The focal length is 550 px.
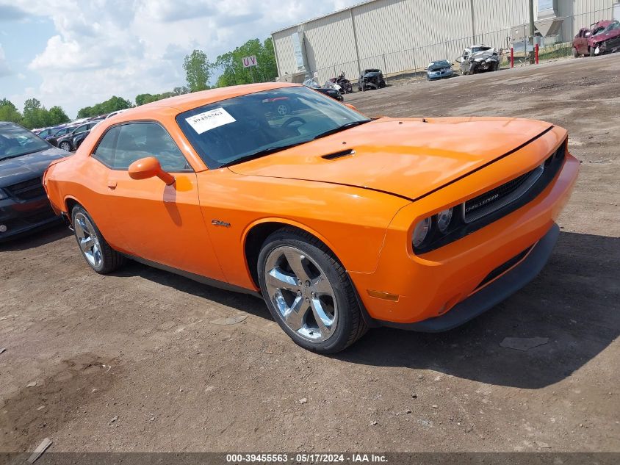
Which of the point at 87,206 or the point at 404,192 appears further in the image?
the point at 87,206

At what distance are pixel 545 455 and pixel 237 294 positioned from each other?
265 cm

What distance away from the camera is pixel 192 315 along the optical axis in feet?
13.5

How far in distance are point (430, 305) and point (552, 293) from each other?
1243 mm

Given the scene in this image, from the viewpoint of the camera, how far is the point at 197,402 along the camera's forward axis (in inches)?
118

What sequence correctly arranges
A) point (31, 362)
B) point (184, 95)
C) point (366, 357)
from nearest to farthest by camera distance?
point (366, 357)
point (31, 362)
point (184, 95)

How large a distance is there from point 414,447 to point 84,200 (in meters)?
3.73

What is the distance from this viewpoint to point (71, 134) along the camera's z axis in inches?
1051

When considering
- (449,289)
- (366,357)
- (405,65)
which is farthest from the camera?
(405,65)

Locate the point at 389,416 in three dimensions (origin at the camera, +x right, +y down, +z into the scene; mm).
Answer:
(378, 870, 2599)

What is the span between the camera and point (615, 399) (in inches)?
95.2

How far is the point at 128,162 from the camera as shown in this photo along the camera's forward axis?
4317mm

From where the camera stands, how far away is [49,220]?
7.51 m

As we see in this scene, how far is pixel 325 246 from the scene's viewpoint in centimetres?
287

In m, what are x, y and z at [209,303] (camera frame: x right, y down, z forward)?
(-0.78, 0.55, 4.27)

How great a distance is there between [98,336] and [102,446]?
1.42 metres

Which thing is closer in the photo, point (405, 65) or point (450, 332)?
point (450, 332)

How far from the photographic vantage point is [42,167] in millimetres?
7553

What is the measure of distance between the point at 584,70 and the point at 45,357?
1831 centimetres

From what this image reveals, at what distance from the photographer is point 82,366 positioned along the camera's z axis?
3657mm

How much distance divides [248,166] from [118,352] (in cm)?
158

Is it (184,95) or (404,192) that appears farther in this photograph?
(184,95)

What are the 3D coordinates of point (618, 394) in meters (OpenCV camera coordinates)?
(1.37, 0.72, 2.44)
